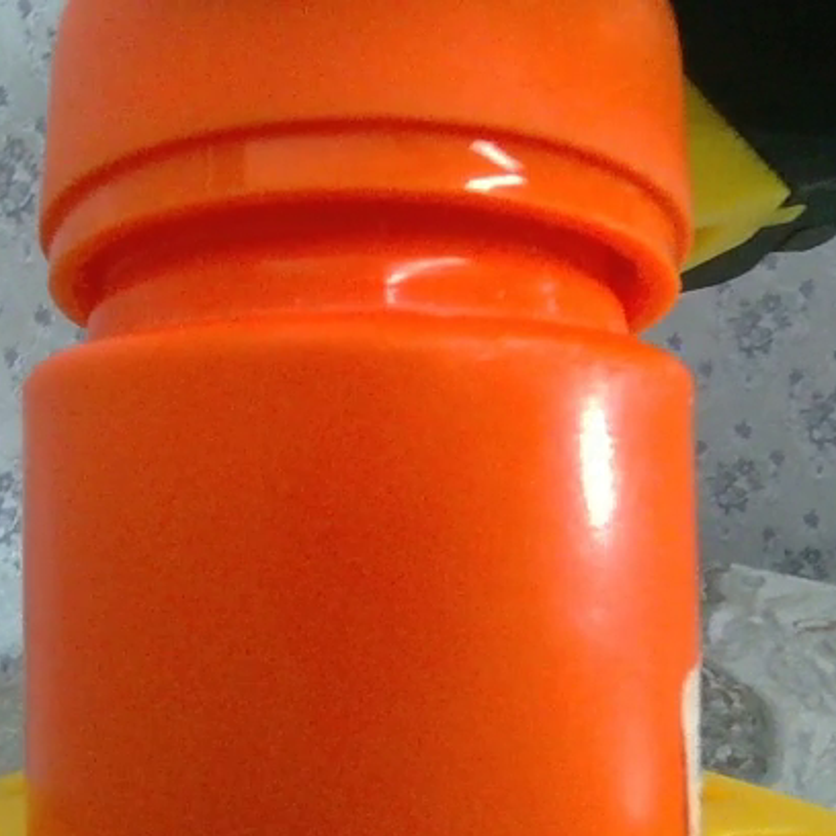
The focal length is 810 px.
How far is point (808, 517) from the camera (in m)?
0.624
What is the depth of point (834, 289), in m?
0.561
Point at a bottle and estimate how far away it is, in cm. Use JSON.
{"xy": [363, 615], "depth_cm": 4.8}
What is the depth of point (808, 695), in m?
0.455
